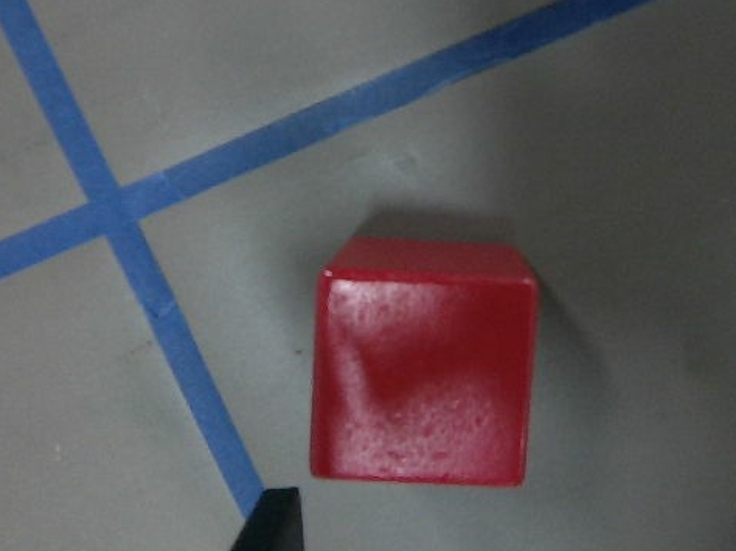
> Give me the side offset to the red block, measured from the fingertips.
2.1 cm to the left
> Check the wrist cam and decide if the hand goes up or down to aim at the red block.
Up
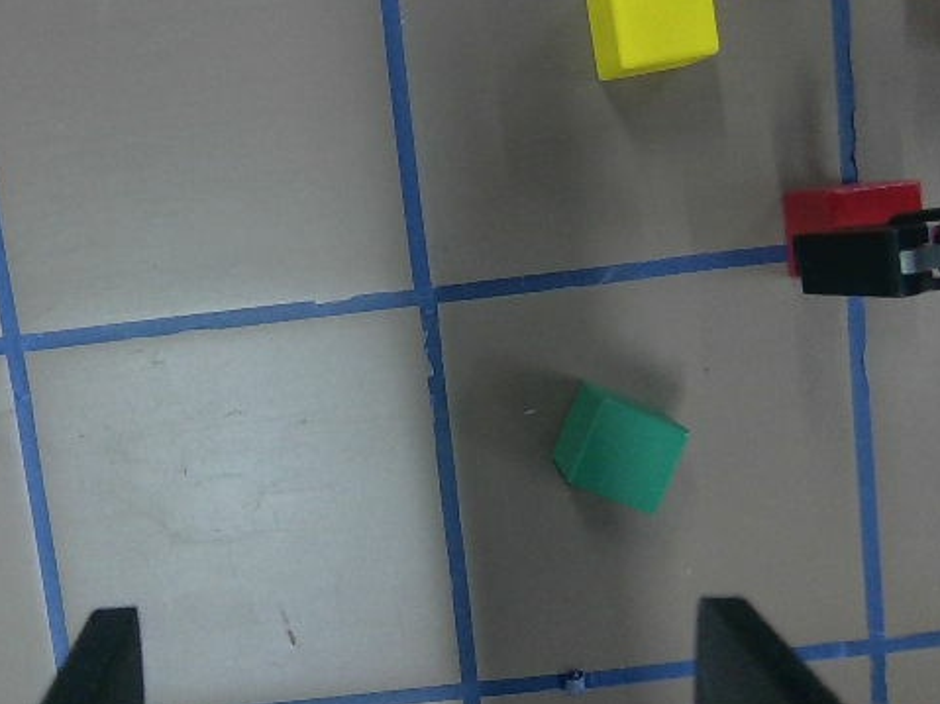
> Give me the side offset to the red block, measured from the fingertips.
24.3 cm to the right
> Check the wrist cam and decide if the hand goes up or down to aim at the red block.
Up
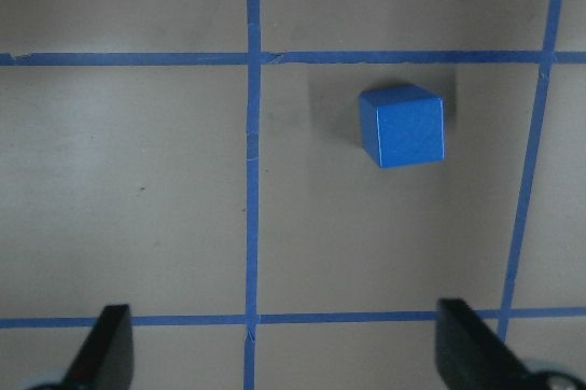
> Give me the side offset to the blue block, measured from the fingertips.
10.3 cm to the right
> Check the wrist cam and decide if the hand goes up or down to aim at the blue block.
Up
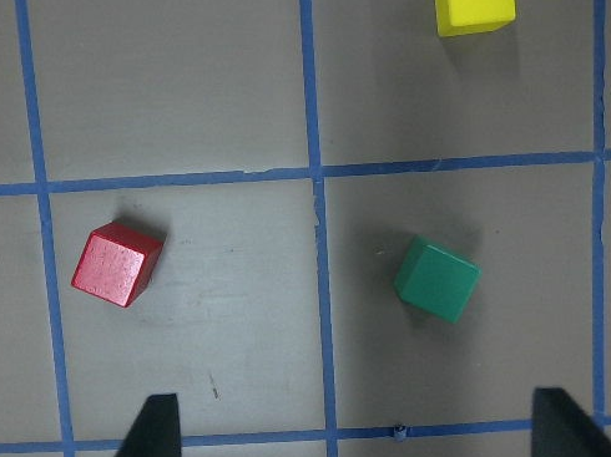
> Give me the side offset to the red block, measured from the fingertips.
16.4 cm to the left
